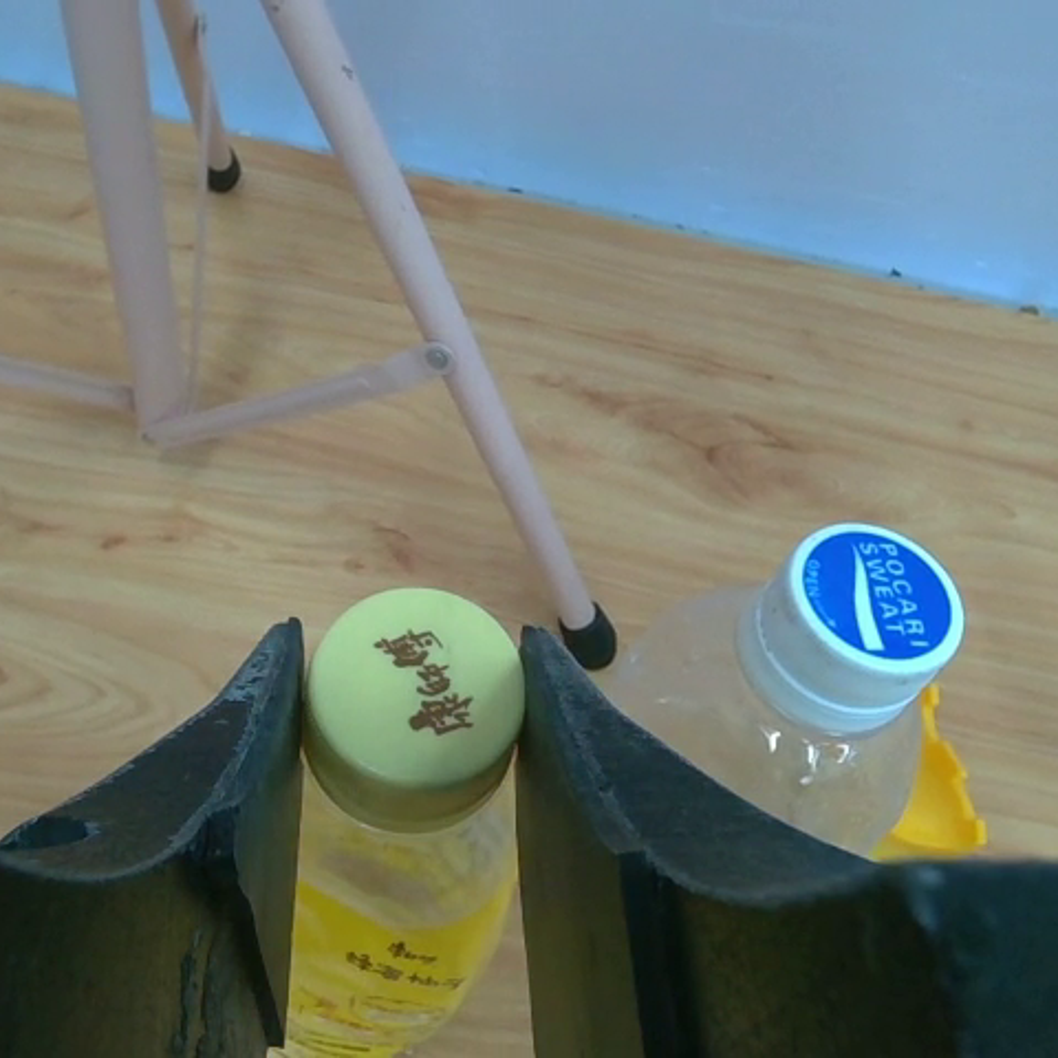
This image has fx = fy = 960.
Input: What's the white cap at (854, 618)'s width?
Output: Looks like 2.8cm.
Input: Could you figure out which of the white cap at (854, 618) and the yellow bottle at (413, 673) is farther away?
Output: It would be the white cap.
